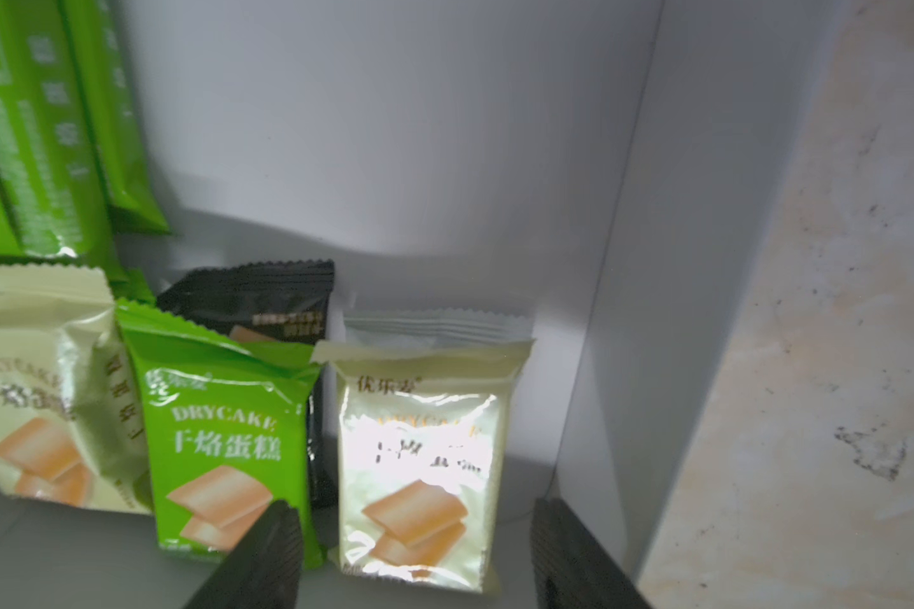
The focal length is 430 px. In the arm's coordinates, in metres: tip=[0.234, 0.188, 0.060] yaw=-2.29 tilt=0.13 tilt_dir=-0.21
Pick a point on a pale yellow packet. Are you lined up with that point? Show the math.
Pale yellow packet: at (419, 438)
Spot straight below the gripper: (424, 456)
Gap right in the image ≈ -0.003 m
Gap up in the image ≈ 0.004 m
Image right, in the arm's axes = (cos(yaw), sin(yaw)) = (cos(-2.29), sin(-2.29)) = (-0.659, -0.752)
Image up, in the arm's axes = (-sin(yaw), cos(yaw)) = (0.752, -0.659)
Move = gap right · image right + gap up · image up = -0.003 · (-0.659, -0.752) + 0.004 · (0.752, -0.659) = (0.005, 0.000) m
Goal = tip + move = (0.234, 0.188) + (0.005, 0.000) = (0.239, 0.188) m
Distance to move = √(0.005² + 0.000²) = 0.005 m
Lined up (within 0.02 m)? 0.005 < 0.02, so yes
